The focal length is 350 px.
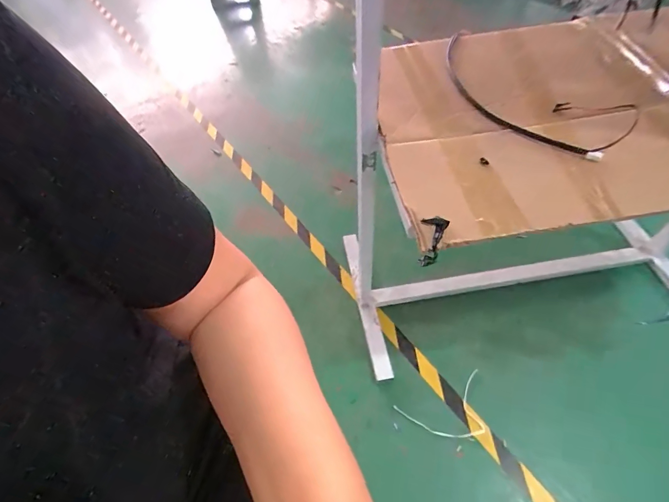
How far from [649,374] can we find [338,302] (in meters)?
0.81

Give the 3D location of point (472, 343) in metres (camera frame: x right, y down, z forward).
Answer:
(0.370, 0.247, 0.938)

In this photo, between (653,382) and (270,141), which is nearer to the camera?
(653,382)

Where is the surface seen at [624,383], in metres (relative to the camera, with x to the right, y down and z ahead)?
(0.714, 0.325, 0.862)

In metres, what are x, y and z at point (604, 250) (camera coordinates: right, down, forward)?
(0.792, -0.002, 1.028)

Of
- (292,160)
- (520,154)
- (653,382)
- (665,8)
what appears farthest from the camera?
(292,160)

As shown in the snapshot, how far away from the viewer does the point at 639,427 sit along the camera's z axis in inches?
33.46

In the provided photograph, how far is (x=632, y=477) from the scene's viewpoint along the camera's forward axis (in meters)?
0.83

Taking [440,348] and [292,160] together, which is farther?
[292,160]

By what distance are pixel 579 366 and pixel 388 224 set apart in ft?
2.05

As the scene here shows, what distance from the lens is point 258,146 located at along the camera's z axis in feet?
5.76

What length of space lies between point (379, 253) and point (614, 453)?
2.620 feet

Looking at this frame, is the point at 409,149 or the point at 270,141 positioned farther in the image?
the point at 270,141

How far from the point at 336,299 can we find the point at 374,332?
6.77 inches

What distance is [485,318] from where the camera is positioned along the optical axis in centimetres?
96.4

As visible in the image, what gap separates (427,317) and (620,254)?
603 millimetres

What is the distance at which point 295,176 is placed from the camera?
1602 millimetres

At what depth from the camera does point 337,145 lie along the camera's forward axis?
1.41 metres

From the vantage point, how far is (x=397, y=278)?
1.23 meters

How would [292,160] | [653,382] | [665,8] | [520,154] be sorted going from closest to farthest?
[520,154] → [665,8] → [653,382] → [292,160]

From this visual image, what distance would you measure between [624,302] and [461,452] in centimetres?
56.6

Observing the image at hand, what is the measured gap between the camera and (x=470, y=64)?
791 millimetres

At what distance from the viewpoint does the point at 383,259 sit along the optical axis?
121.2cm
